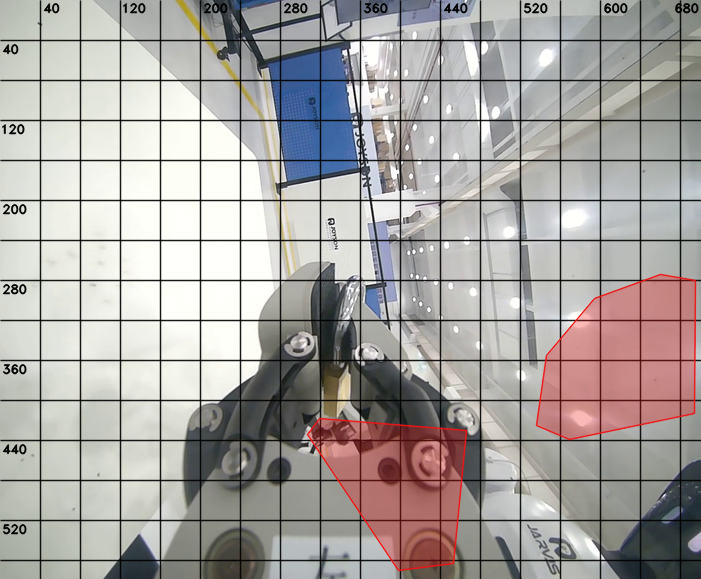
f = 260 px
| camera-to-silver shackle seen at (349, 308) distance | 0.12m |
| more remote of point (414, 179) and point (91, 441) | Point (414, 179) |
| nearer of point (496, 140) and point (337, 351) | Point (337, 351) |
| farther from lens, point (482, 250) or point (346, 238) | Point (482, 250) |
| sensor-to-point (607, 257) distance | 3.37m |
